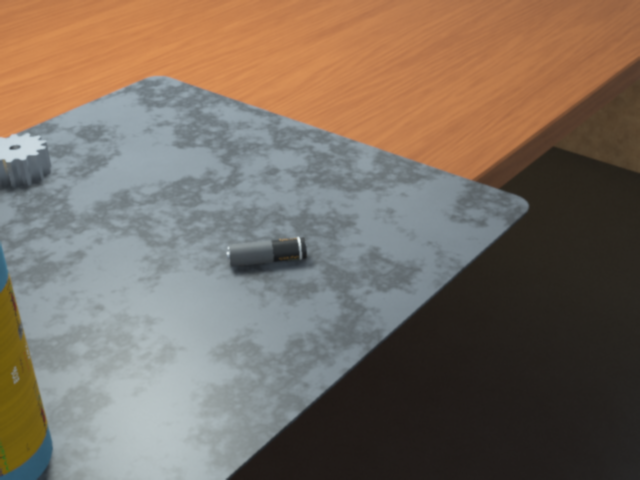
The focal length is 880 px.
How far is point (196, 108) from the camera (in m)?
0.776
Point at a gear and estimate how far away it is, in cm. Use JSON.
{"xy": [23, 160], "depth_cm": 65.5}
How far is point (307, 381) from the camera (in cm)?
48.2
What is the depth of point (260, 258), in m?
0.568
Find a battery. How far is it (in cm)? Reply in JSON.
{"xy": [267, 251], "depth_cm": 56.8}
